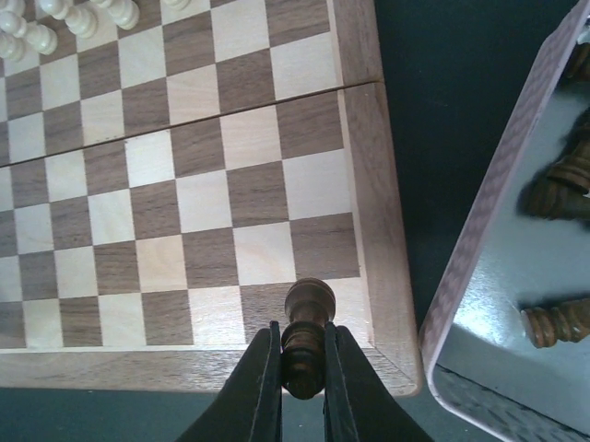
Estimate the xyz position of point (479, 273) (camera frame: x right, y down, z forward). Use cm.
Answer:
(9.0, 2.5, 17.0)

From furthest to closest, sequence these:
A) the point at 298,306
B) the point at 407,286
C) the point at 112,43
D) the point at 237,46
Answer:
1. the point at 112,43
2. the point at 237,46
3. the point at 407,286
4. the point at 298,306

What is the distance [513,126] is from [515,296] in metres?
0.078

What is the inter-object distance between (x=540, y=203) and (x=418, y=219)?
5.2 cm

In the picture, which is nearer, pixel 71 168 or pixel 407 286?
pixel 407 286

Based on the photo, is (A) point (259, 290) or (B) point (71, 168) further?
(B) point (71, 168)

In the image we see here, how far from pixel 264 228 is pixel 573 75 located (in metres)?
0.151

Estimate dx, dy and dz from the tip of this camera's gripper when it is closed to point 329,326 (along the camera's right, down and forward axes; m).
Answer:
(0.007, -0.007, -0.006)

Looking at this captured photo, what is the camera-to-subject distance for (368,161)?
164mm

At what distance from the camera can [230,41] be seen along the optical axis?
0.185 meters

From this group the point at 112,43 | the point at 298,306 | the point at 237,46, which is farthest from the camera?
the point at 112,43

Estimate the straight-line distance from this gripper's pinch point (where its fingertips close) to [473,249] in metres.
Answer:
0.081

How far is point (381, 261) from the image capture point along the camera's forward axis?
6.40 inches

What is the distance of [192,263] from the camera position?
191 mm

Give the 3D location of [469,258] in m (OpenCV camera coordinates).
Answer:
(0.067, 0.014, 0.136)

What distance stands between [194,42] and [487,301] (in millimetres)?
198

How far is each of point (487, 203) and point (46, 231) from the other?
0.798 ft

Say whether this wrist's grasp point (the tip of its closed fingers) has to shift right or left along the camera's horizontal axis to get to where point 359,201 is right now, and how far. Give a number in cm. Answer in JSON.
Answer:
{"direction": "right", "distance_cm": 2.9}

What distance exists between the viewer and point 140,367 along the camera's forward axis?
20.1cm

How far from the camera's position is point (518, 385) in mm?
165

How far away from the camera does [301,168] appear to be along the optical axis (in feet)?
0.569

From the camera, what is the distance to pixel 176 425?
0.727 ft

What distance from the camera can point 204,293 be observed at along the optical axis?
18.9cm

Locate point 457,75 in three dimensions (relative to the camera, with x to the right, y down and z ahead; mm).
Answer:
(82, -73, 176)

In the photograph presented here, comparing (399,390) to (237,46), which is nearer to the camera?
(399,390)

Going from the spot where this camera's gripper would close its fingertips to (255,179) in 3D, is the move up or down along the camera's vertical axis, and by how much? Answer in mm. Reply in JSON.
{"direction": "up", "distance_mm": 55}

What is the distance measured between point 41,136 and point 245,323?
0.570ft
